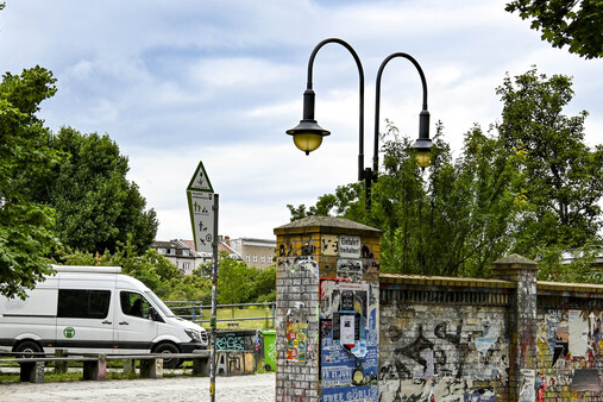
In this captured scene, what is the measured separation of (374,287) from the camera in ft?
34.6

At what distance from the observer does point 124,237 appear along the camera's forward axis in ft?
185

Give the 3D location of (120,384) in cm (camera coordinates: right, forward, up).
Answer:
(-412, 2159, -418)

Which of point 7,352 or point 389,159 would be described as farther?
point 7,352

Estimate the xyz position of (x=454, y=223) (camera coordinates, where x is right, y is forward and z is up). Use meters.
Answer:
(2.62, 16.54, -0.38)

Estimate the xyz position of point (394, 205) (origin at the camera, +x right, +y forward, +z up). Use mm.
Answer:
(1609, 16797, -76)

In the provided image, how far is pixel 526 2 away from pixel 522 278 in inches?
136

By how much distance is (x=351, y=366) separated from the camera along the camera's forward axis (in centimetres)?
1019

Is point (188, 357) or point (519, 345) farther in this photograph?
point (188, 357)

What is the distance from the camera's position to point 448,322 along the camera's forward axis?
1153 cm

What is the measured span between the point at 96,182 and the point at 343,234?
47.4 metres

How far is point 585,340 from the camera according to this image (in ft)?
43.5

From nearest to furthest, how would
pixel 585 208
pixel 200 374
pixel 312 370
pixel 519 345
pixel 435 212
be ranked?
pixel 312 370 < pixel 519 345 < pixel 435 212 < pixel 200 374 < pixel 585 208

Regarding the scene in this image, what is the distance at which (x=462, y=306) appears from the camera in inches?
460

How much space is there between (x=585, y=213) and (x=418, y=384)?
36.2 m

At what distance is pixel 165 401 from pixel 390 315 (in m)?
8.12

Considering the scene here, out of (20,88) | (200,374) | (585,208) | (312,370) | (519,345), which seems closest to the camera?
(312,370)

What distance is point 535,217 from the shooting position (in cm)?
1875

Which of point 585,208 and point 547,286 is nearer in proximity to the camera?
point 547,286

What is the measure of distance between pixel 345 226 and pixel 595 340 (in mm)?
5056

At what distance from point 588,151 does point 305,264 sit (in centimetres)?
3742

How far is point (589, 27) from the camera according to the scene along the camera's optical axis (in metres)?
10.6

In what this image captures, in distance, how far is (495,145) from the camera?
59.9 ft
